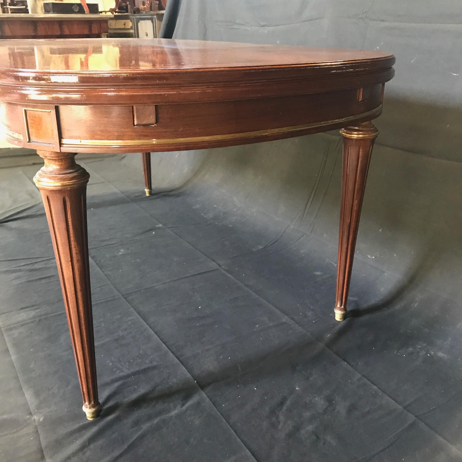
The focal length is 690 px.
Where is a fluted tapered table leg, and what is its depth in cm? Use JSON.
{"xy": [72, 259], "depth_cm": 151.0}
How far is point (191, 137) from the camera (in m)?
1.417
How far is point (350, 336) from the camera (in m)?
2.026
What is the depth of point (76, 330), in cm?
159.0
